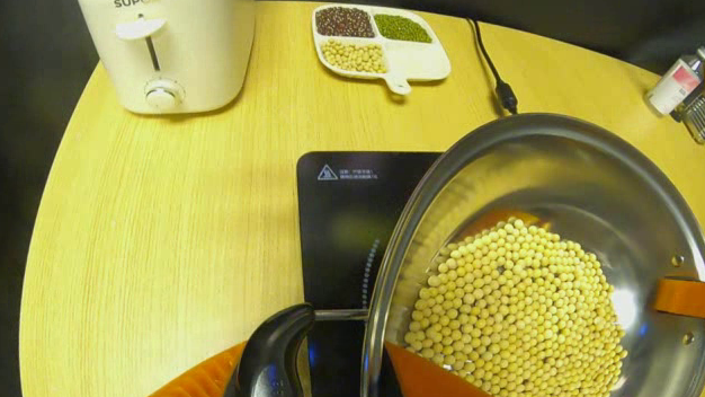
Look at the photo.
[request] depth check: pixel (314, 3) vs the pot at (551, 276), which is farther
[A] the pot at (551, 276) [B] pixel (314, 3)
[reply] [B]
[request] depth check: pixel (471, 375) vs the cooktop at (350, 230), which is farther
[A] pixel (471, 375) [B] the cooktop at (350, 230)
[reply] [B]
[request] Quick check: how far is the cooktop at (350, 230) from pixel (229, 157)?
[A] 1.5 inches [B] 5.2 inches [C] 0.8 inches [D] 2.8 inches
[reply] [B]
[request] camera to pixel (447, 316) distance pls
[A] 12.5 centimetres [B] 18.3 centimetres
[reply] [B]
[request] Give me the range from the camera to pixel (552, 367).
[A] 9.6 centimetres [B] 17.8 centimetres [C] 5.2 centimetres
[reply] [B]
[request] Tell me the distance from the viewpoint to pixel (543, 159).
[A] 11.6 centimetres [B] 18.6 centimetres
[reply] [B]
